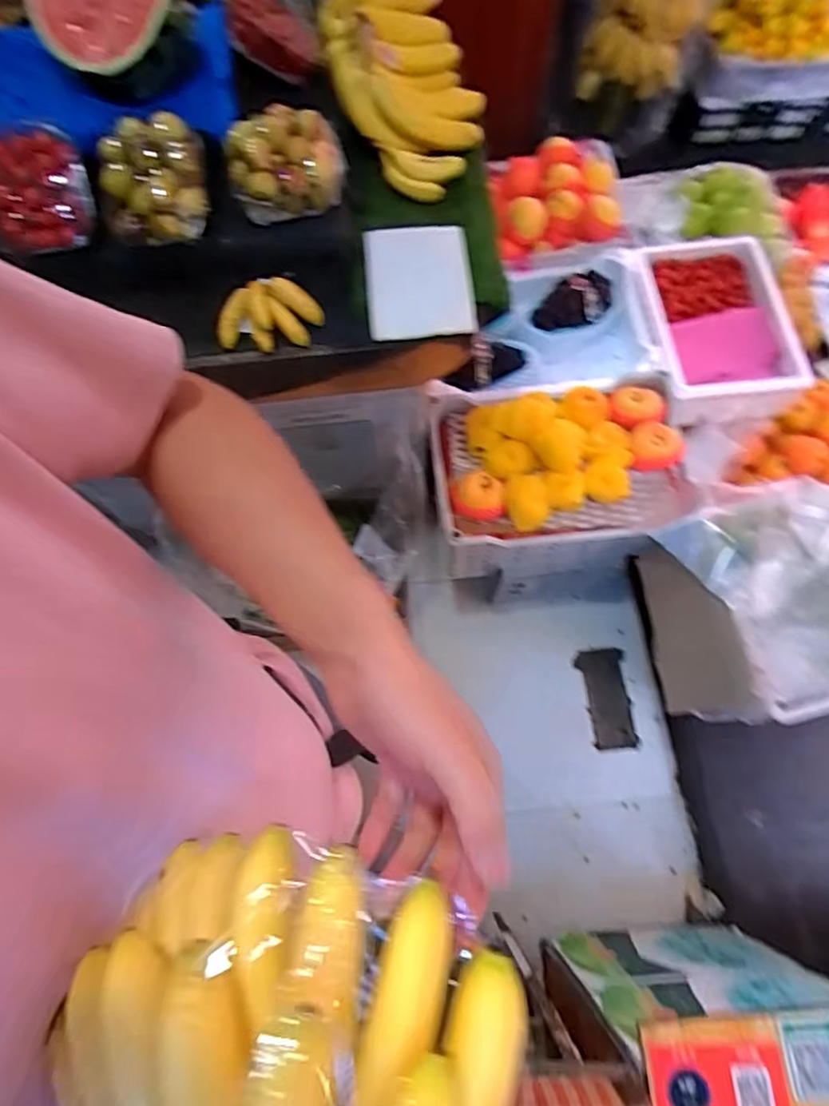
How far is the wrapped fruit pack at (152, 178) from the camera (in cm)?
75.0
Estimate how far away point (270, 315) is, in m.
0.793
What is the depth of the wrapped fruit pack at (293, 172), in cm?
77.6
